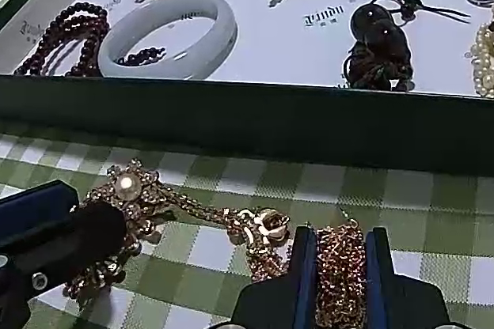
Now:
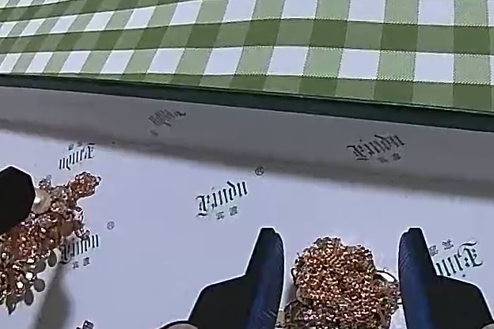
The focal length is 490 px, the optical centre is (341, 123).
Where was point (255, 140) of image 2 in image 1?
out of view
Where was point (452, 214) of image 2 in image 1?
out of view
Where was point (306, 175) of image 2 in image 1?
out of view
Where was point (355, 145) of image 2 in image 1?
out of view
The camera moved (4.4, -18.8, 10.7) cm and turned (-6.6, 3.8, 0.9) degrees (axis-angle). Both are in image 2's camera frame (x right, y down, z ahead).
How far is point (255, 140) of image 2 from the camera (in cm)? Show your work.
In image 1: out of view, so can't triangulate
Depth by eye ≈ 15.7 cm
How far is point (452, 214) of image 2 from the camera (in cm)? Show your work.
In image 1: out of view, so can't triangulate
Depth by eye ≈ 14.7 cm
